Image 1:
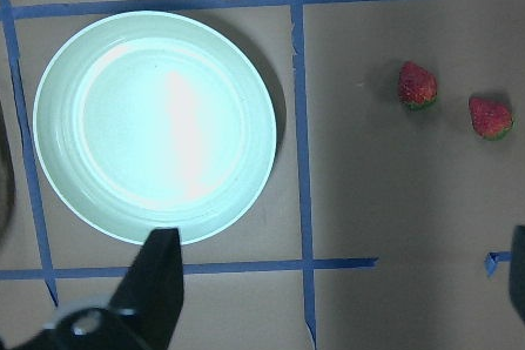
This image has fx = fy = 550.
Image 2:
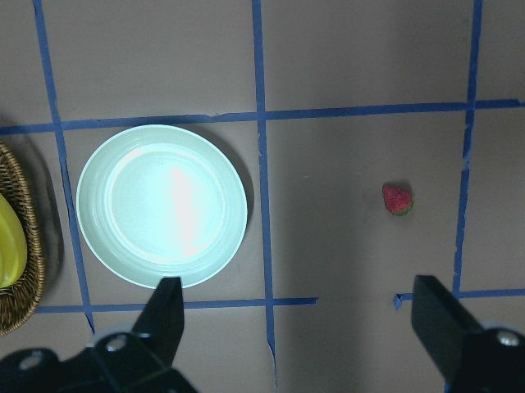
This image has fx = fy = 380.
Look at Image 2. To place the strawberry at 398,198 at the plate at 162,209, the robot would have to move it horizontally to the left in the image.
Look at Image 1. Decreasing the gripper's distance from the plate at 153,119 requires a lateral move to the left.
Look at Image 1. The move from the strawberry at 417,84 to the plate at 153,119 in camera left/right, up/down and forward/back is 215 mm left, 28 mm down and 29 mm forward.
